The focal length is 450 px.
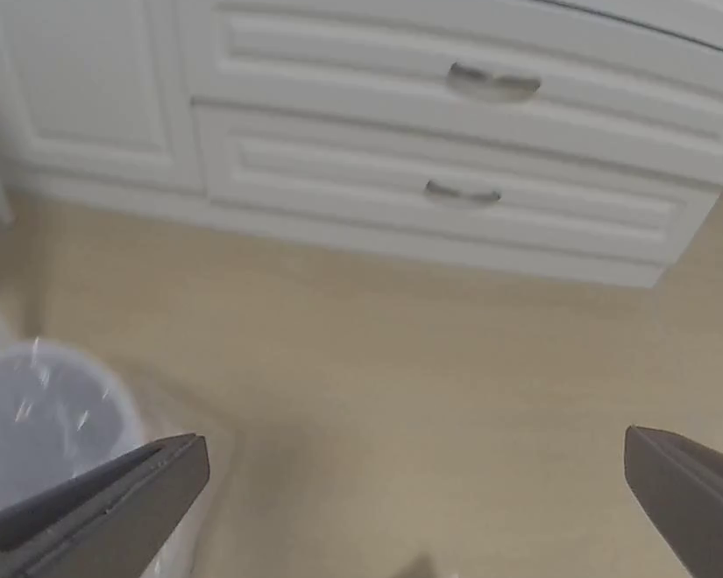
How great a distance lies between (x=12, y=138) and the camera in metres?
0.69

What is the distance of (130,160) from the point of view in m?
0.69

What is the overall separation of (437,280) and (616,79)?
0.41 meters

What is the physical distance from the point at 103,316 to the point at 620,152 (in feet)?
2.55

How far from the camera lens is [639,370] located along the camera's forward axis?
641 millimetres

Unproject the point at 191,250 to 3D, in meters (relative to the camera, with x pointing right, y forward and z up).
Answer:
(-0.289, 0.753, 0.061)

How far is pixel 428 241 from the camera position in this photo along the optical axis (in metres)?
0.73

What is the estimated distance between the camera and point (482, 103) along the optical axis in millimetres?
510

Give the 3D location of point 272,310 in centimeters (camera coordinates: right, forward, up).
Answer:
(-13.3, 68.8, -3.3)

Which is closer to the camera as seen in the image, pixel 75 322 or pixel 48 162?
pixel 75 322

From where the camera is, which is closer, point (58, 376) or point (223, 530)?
point (58, 376)

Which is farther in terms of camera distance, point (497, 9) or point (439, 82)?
point (439, 82)

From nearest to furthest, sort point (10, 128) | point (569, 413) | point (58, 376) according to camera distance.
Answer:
1. point (58, 376)
2. point (569, 413)
3. point (10, 128)

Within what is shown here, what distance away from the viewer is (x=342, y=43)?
1.578 feet

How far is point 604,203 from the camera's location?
23.84 inches

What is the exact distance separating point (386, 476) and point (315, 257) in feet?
1.23

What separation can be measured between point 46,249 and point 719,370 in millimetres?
1181

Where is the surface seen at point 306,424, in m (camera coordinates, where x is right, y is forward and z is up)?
(-0.070, 0.576, -0.172)

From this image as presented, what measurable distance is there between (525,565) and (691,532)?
50.2 cm

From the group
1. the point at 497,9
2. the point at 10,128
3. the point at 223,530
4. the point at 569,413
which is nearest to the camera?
the point at 497,9

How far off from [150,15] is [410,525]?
0.70m

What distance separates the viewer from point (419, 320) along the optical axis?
27.28 inches

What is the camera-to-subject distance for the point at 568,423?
0.58m
